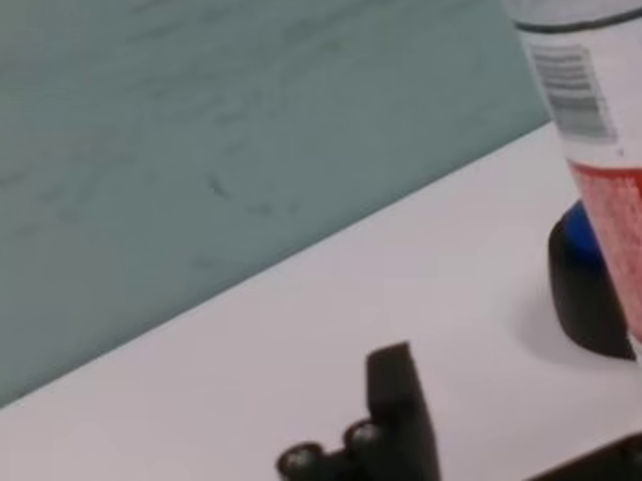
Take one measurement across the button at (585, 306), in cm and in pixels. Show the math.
Actual size ~ 4.6 cm
Endpoints: (557, 224), (602, 355)
Size in the image = sqrt((602 - 557)**2 + (355 - 224)**2) = 139 px
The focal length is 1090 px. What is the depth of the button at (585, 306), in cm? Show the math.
Distance from the camera = focal length * actual size / size in the image = 1090 * 4.6 / 139 = 36.1 cm
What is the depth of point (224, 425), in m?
0.406
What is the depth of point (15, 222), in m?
0.488
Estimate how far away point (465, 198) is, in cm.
52.6
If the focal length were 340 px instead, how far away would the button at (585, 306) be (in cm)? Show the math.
Distance from the camera = focal length * actual size / size in the image = 340 * 4.6 / 139 = 11.3 cm
